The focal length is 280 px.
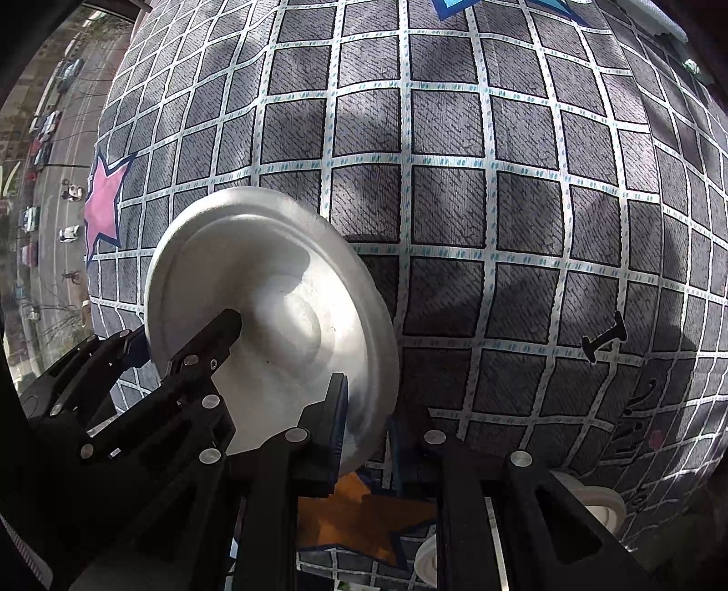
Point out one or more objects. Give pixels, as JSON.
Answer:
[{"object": "orange star", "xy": [364, 518]}]

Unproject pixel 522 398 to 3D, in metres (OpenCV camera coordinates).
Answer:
(0.085, 0.049, 0.131)

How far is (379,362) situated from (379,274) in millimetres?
52

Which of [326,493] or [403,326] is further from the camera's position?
[403,326]

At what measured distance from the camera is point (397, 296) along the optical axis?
0.449ft

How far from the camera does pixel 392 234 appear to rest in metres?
0.129

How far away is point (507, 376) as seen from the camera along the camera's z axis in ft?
0.428

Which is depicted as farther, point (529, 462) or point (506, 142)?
point (506, 142)

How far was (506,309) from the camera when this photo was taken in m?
0.123

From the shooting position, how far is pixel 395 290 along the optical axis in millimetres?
136

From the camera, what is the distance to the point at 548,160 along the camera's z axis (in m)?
0.099

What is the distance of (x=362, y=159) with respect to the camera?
12.4cm

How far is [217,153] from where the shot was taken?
0.145 meters

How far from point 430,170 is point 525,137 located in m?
0.052

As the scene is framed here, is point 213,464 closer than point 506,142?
Yes

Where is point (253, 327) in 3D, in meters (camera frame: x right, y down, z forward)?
(-0.067, 0.010, 0.158)

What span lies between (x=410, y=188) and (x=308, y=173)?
2.11 inches

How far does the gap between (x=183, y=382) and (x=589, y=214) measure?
0.649 ft
